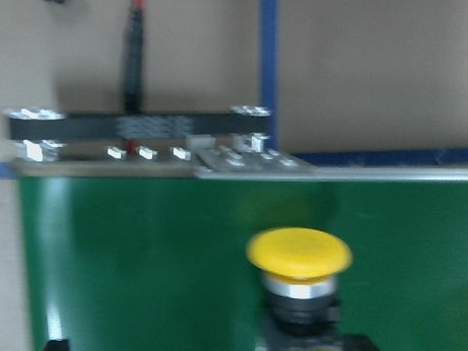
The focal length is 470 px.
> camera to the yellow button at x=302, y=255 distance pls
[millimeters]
~205 millimeters
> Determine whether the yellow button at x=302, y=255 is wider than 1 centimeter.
Yep
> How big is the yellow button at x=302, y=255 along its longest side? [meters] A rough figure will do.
~0.05 meters
